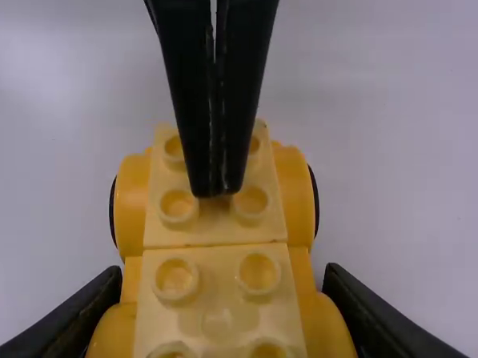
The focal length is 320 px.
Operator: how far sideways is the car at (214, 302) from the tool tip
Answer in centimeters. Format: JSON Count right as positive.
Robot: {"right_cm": -0.2}
